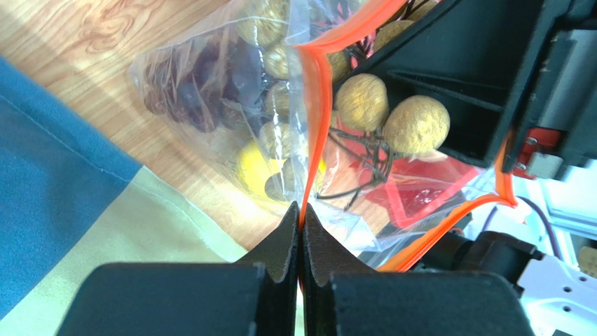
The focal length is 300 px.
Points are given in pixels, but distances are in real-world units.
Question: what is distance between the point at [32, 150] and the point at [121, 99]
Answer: I'd say 108 mm.

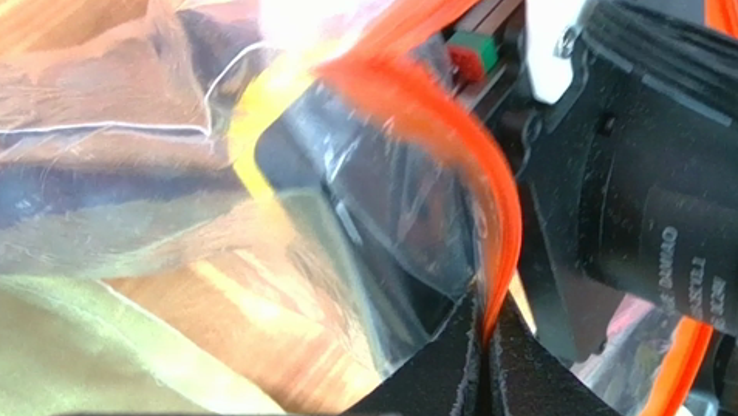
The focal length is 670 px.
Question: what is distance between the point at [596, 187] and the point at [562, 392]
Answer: I'd say 55 mm.

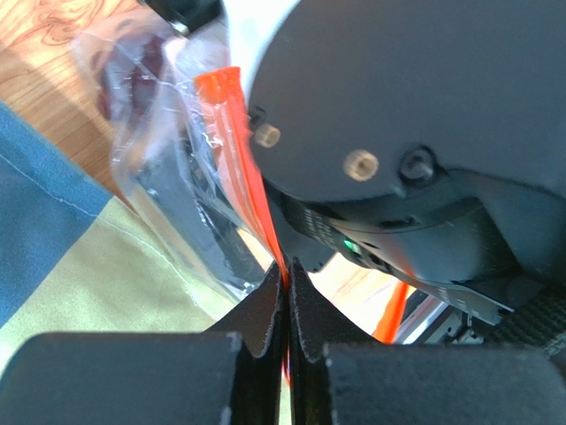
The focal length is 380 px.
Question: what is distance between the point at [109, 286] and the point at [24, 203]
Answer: I'd say 53 mm.

